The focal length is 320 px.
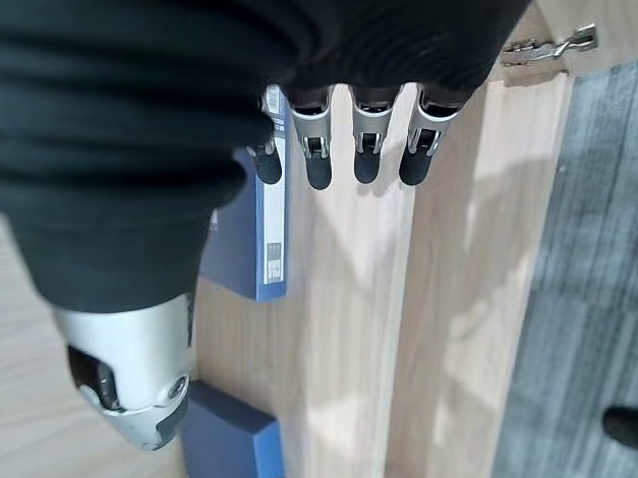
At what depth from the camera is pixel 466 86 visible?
94 mm

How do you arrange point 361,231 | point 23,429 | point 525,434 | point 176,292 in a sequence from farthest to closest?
point 525,434, point 23,429, point 361,231, point 176,292

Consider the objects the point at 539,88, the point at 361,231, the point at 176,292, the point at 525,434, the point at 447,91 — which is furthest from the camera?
the point at 525,434

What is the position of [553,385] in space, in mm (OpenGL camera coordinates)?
(407, -257, -568)

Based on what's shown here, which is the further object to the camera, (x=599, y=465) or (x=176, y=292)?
(x=599, y=465)

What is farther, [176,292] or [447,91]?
[447,91]

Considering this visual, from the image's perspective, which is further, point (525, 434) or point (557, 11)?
point (525, 434)

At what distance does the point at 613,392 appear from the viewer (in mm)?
516

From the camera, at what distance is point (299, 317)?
1.131 ft

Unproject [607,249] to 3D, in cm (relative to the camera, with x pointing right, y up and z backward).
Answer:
(44.2, -1.8, -51.4)

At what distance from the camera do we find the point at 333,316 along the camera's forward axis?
1.023 ft

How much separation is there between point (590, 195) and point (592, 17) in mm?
282

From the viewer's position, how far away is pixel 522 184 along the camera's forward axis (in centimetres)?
53.5

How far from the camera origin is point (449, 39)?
0.071 metres

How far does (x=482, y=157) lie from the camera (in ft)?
1.856

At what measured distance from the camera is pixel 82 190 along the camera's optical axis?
44mm

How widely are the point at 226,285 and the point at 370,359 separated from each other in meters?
0.172

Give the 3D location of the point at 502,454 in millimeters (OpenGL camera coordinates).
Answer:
(358, -422, -626)

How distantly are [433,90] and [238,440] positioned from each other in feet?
1.389

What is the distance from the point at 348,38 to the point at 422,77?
0.027 m

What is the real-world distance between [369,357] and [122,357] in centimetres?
25.8

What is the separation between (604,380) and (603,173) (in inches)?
12.89

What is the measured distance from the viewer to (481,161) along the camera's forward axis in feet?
1.863
